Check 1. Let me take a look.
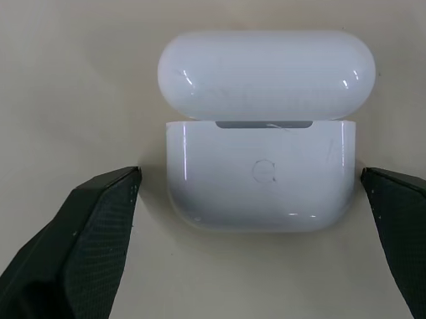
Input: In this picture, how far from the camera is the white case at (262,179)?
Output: Roughly 86 mm.
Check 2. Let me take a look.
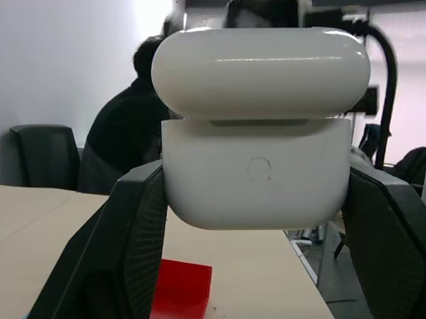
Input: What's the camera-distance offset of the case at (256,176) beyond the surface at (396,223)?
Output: Roughly 22 mm.
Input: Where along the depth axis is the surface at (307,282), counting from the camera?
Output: Roughly 459 mm.
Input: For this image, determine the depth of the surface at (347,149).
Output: Roughly 85 mm.
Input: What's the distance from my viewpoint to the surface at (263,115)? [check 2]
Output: Roughly 79 mm.
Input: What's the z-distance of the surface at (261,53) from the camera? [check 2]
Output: Roughly 73 mm.
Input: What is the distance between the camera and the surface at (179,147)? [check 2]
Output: Roughly 88 mm.
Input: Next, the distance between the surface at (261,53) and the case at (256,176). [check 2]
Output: Roughly 31 mm.
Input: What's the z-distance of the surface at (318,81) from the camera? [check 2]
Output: Roughly 73 mm.
